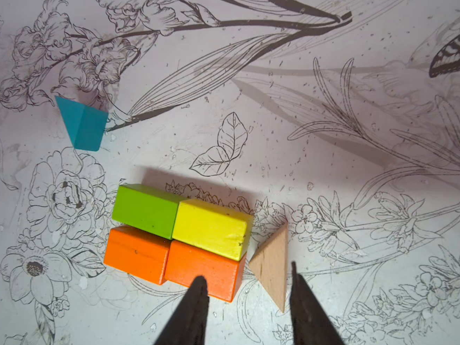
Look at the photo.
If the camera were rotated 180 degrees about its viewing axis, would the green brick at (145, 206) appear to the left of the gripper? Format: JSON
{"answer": "no"}
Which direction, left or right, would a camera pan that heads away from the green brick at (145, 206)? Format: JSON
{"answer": "right"}
